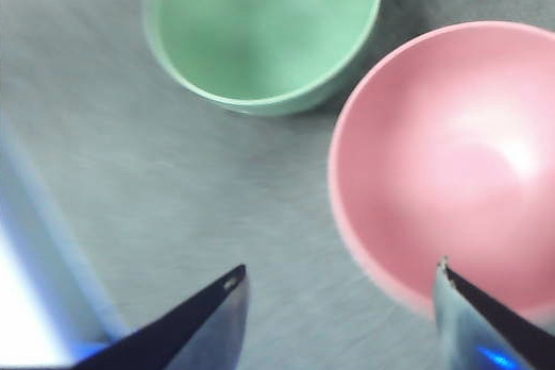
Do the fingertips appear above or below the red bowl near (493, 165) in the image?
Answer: below
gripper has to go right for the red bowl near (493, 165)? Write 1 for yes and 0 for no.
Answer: 1
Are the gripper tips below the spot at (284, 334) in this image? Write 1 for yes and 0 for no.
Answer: 0
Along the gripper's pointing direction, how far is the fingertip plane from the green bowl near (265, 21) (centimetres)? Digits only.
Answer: 26.7
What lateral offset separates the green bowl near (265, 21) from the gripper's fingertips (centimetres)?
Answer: 5.7 to the left
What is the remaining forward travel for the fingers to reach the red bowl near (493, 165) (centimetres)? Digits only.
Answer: 17.8
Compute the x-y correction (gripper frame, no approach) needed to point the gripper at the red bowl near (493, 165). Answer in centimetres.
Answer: 9.8 to the right and 2.8 down
